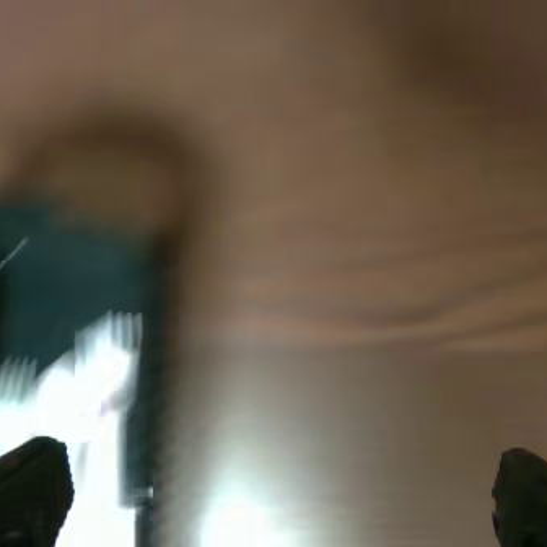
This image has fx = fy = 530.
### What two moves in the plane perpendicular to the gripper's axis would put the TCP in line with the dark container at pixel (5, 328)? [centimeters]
left 16.3 and down 7.9

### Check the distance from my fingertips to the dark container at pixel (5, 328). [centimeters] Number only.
27.1

